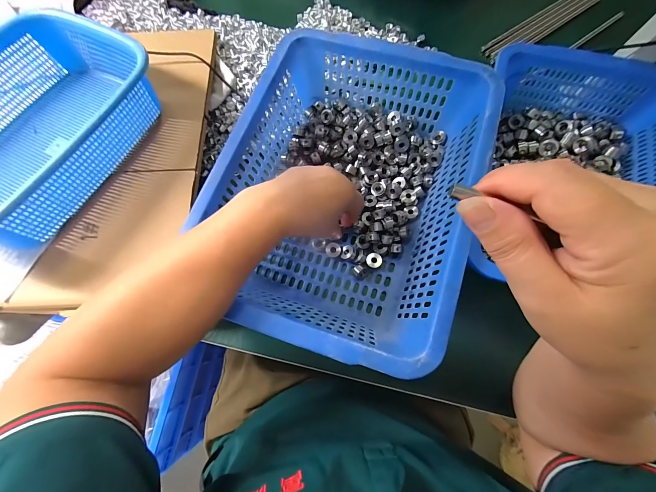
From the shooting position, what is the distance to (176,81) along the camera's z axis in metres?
0.393

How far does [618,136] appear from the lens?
1.202 ft

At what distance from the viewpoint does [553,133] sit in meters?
0.371

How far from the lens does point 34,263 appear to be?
12.40 inches

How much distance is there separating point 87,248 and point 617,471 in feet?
1.745

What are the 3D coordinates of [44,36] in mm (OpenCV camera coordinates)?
(-364, -269, 361)

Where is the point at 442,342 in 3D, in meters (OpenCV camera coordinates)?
(0.095, 0.081, 0.235)

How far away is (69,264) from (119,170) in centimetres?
12.6

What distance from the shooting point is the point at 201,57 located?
0.408 m

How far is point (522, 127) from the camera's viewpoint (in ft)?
1.221

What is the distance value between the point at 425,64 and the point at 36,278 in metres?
0.507

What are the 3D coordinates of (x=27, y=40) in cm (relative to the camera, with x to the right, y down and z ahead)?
(-37.8, -25.9, 35.4)

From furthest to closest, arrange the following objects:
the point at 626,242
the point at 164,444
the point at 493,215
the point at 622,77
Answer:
the point at 164,444 → the point at 622,77 → the point at 493,215 → the point at 626,242

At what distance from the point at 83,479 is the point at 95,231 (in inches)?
10.47

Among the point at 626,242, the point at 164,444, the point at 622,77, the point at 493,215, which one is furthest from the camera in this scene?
the point at 164,444

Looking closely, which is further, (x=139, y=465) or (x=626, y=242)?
(x=139, y=465)

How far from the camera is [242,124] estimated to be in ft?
1.041

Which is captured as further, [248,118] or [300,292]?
[300,292]

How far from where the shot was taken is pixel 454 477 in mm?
220

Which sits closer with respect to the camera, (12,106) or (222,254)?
(222,254)

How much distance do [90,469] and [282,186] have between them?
0.221m

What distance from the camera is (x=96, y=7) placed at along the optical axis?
0.506 meters

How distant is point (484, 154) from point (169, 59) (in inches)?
17.08
